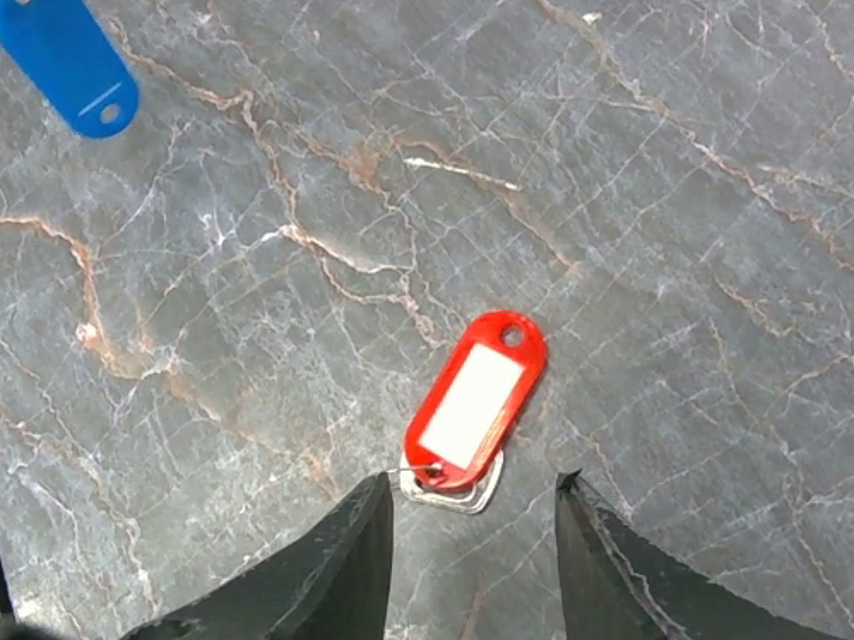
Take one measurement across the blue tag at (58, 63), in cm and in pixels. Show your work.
Physical size ≈ 2.1 cm
Endpoints: (33, 81), (104, 33)
Size in pixels = √((104 − 33)² + (81 − 33)²) = 86 px
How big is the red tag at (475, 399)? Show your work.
Physical size ≈ 4.9 cm
Endpoints: (426, 484), (523, 317)
Size in pixels = √((523 − 426)² + (484 − 317)²) = 193 px
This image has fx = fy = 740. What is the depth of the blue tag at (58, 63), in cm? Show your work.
Depth = focal length × physical size ÷ size in pixels = 740 × 2.1 ÷ 86 = 18.1 cm
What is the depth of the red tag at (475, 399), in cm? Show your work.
Depth = focal length × physical size ÷ size in pixels = 740 × 4.9 ÷ 193 = 18.8 cm
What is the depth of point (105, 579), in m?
0.193
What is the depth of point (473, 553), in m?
0.180
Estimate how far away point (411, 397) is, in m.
0.192
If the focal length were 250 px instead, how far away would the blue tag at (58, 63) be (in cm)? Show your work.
Depth = focal length × physical size ÷ size in pixels = 250 × 2.1 ÷ 86 = 6.1 cm
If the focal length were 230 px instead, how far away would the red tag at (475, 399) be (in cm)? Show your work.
Depth = focal length × physical size ÷ size in pixels = 230 × 4.9 ÷ 193 = 5.8 cm
